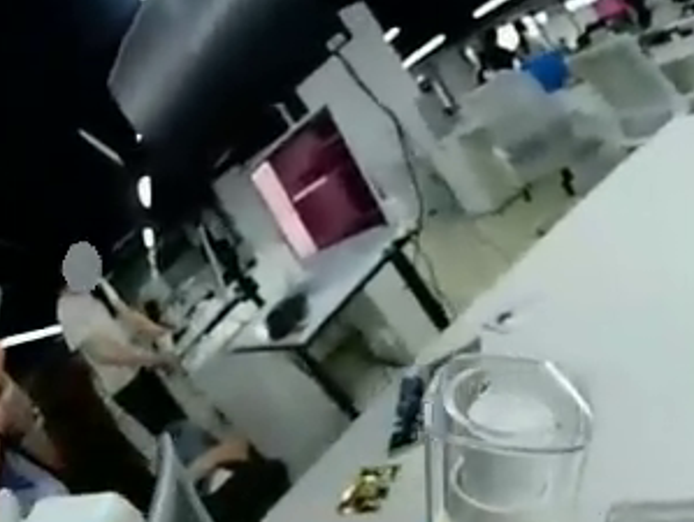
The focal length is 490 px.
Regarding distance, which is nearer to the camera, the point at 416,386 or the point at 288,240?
the point at 416,386

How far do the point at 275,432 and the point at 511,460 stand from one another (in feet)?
6.21

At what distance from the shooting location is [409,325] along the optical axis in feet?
7.26

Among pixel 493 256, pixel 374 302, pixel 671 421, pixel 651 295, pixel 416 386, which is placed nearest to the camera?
pixel 671 421

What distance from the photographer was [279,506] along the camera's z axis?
55.4 centimetres

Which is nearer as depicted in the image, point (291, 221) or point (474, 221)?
point (291, 221)

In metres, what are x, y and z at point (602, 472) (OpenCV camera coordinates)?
(0.180, 0.151, 0.294)

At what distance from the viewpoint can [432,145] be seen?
3.96 meters

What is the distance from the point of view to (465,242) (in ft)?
11.53

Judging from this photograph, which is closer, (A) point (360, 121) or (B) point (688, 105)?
(B) point (688, 105)

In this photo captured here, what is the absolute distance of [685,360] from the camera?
0.33 metres

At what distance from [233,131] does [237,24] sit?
20.2 cm

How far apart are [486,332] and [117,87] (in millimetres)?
937

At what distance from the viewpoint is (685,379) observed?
31.1 centimetres

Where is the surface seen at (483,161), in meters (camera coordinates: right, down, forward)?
(0.965, -0.752, 3.463)

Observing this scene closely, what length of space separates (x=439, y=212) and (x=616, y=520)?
14.551ft

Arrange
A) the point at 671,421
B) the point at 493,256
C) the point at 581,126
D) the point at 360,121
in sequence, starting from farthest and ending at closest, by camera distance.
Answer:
the point at 360,121 > the point at 493,256 > the point at 581,126 > the point at 671,421

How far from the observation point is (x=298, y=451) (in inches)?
72.94

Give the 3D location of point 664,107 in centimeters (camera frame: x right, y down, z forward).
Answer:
(115.8, -65.8, 154.8)

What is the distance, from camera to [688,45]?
6.559 feet

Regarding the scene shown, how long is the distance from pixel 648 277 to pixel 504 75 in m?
2.66

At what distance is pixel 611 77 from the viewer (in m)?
1.68

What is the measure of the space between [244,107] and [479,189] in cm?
309.7
